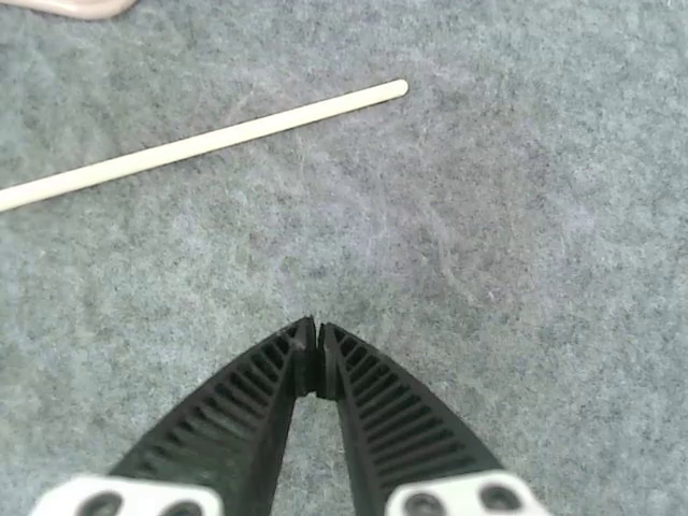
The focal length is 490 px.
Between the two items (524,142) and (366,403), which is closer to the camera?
(366,403)

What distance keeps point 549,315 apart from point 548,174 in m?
0.054

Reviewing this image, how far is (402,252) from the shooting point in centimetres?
17.0

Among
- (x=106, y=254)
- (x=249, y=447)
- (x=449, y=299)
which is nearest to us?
(x=249, y=447)

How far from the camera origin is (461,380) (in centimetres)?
16.7

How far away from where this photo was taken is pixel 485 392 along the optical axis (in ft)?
0.551

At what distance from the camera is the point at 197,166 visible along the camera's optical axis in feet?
0.526

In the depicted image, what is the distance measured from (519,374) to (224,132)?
0.131 metres

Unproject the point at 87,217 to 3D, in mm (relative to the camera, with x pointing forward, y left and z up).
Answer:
(150, 77, 11)

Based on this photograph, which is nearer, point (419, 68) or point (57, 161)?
point (57, 161)

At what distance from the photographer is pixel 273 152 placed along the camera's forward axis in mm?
167

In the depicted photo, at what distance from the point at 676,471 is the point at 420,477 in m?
0.157

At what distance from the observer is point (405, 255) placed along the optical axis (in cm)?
17.0

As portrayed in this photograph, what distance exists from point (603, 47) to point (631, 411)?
0.147 meters

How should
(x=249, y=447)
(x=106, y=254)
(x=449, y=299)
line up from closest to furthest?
(x=249, y=447) < (x=106, y=254) < (x=449, y=299)

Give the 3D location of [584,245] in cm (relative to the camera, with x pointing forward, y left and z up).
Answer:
(18.7, -9.3, 0.3)

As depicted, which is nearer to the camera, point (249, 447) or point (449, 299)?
point (249, 447)

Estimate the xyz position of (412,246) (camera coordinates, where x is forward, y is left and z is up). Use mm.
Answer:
(171, -25, 2)

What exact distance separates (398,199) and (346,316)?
0.150 feet

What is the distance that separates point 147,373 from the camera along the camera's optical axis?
14.6cm

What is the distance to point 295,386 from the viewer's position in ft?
0.391

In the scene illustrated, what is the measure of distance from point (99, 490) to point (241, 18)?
15.4 cm

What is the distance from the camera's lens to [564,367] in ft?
0.580
